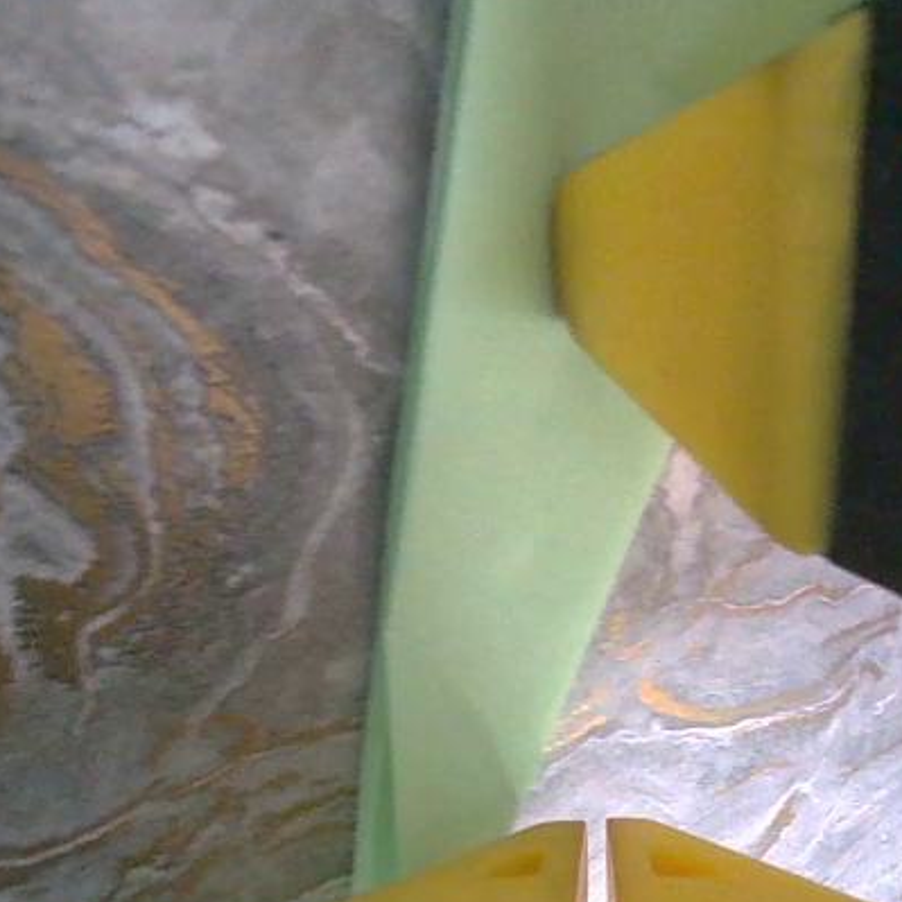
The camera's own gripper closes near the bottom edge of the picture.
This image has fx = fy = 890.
1. In the wrist image, what vertical offset does the green sheet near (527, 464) have from the end effector's pointing axis? Answer in a sentence.
Seen from the wrist camera, the green sheet sits off the gripper axis vertically, at 3.8cm up.
2. How far forward must the end effector still travel before its fingertips draw even with the green sheet? Answer in a sentence.
Counting only the direction the gripper points, the green sheet is ahead of the jaw tips by 1.7cm.
3. How much left-right adjustment before the fingers are lined up with the green sheet? Answer in a sentence.
The lateral offset of the green sheet from the gripper fingertips is 0.7cm to the left.
